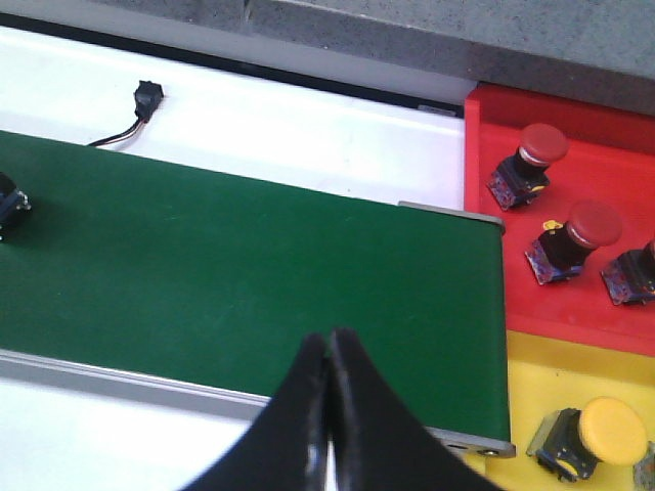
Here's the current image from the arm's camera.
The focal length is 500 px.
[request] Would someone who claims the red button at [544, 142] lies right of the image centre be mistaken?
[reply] no
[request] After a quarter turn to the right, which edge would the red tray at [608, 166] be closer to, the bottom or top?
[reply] bottom
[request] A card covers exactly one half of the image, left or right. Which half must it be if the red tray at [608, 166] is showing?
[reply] left
